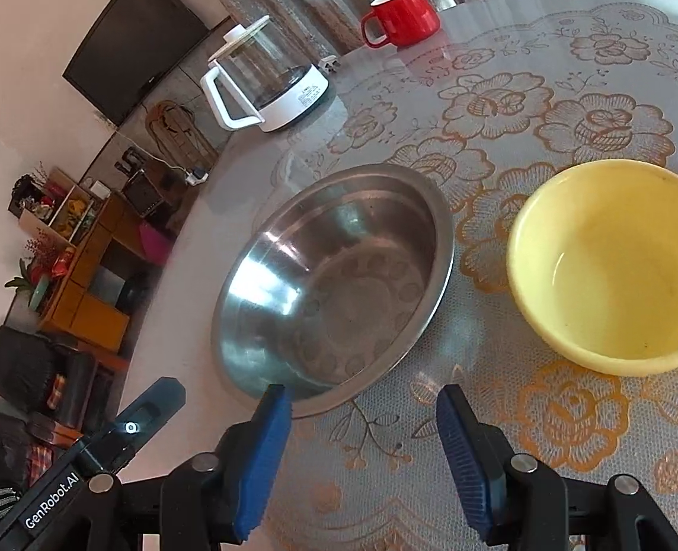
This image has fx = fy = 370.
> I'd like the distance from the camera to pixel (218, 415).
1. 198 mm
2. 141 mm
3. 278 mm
3
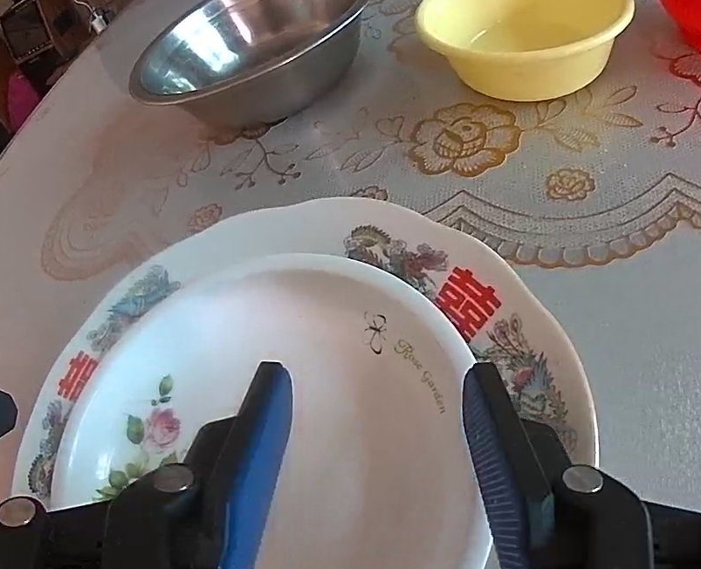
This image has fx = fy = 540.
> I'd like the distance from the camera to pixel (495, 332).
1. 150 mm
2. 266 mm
1
